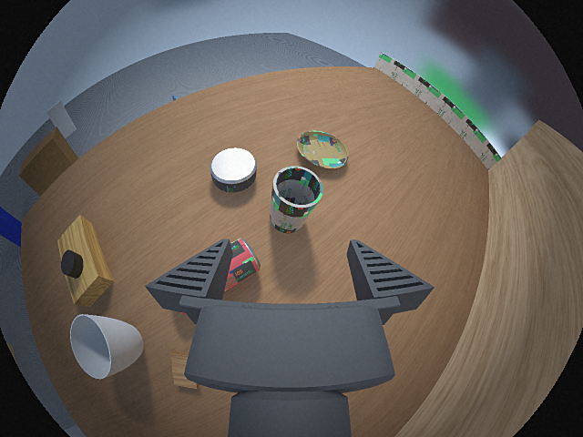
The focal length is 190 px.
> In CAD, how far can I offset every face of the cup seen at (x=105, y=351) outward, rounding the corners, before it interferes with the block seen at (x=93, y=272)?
58 millimetres
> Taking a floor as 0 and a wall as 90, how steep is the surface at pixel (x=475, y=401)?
90 deg
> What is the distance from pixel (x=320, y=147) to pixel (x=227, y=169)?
221 millimetres
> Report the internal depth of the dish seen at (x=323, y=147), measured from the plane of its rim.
14 millimetres
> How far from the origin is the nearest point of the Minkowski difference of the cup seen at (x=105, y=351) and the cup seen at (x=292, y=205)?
276 millimetres
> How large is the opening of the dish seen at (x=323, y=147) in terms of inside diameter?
114 millimetres
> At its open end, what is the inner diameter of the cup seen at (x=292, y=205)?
59 millimetres
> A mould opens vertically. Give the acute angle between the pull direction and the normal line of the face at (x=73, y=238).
0 deg
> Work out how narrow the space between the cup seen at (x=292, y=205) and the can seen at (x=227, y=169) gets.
55 millimetres
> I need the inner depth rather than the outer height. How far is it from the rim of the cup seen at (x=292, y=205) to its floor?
90 millimetres
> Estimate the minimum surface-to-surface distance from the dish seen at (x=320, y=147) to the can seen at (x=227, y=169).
97 millimetres
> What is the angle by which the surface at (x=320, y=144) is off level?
2 deg
